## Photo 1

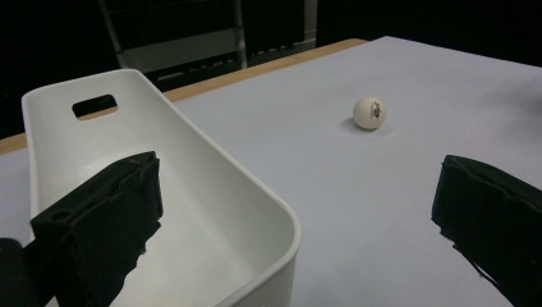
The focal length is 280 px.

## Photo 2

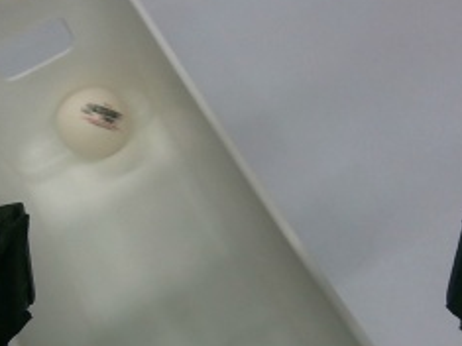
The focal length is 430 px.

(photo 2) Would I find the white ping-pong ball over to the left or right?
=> left
